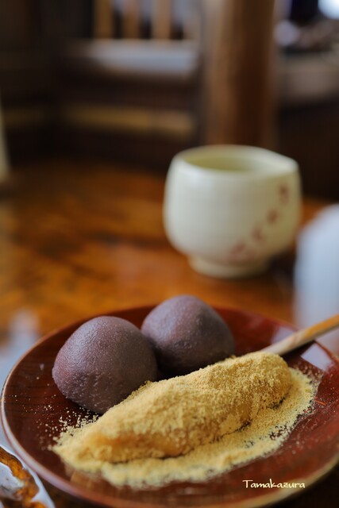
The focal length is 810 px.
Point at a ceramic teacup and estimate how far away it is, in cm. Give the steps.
Position in the image: (232, 207)
Endpoints: (163, 220), (298, 194)
Size in the image = sqrt((298 - 163)^2 + (220 - 194)^2) = 137 px
True size ≈ 8.6 cm
Distance from the camera = focal length * true size / size in the image = 810 * 8.6 / 137 = 50.8 cm
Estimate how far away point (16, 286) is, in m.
0.514
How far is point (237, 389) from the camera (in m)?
0.324
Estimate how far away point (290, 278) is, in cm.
52.9
